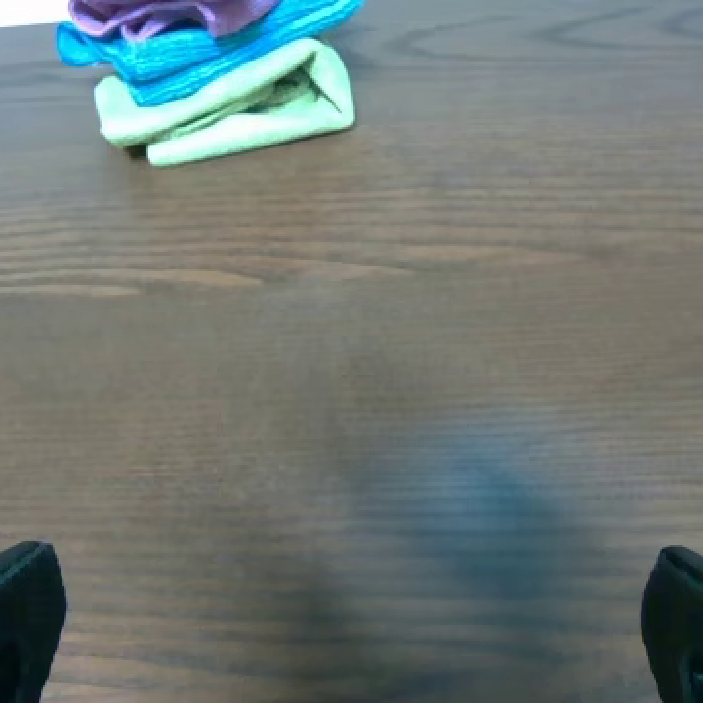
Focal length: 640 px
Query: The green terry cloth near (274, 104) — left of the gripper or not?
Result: Yes.
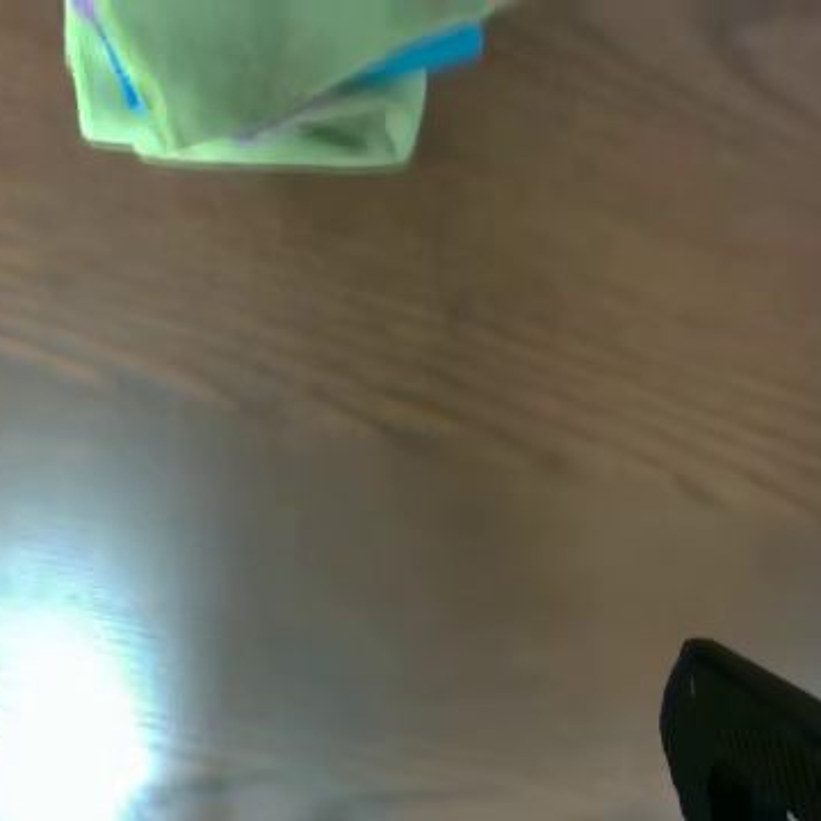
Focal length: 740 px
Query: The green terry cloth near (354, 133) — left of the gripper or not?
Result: No.
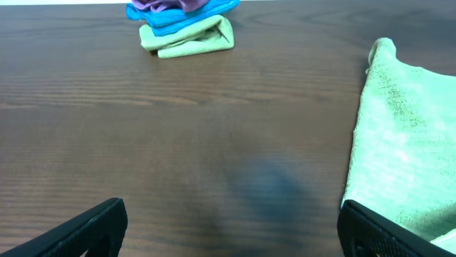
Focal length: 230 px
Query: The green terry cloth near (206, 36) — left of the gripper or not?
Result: Yes.
